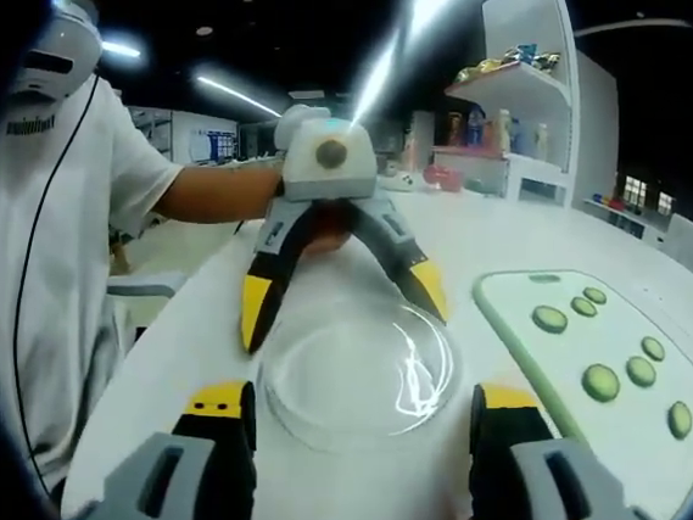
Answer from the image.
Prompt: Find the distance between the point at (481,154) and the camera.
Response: 80.8 centimeters from the camera.

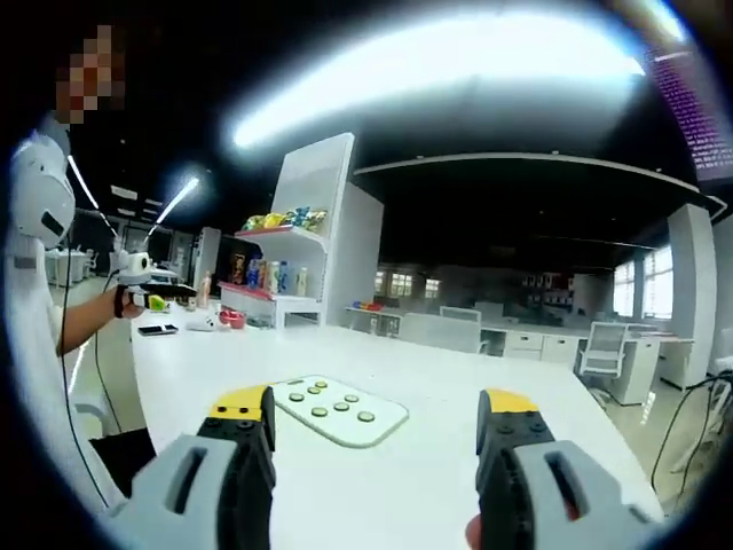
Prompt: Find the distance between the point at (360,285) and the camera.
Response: 376.4 centimeters from the camera.

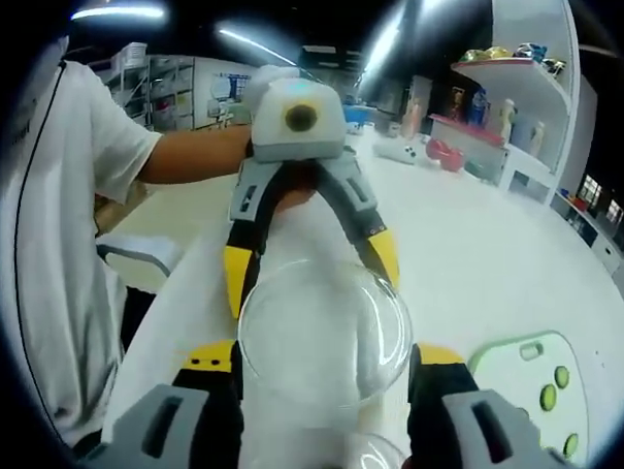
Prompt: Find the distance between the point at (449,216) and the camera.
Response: 31.4 centimeters from the camera.

